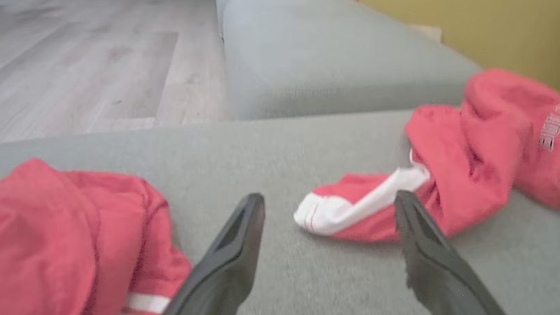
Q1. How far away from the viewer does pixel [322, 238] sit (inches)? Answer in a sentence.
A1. Seen from the camera, pixel [322, 238] lies at a depth of 9.3 in.

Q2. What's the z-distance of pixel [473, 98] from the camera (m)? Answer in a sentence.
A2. In camera coordinates, pixel [473, 98] has a depth of 0.334 m.

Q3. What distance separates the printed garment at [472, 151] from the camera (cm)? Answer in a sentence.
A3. The printed garment at [472, 151] has a depth from the camera of 27.0 cm.

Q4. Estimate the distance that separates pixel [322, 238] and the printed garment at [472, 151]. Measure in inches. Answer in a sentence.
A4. Measured in 3D, the distance from pixel [322, 238] to the printed garment at [472, 151] is 6.0 in.

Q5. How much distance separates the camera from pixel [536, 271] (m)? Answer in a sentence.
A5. The distance between the lens and pixel [536, 271] is 0.203 m.

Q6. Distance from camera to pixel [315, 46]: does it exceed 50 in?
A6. no

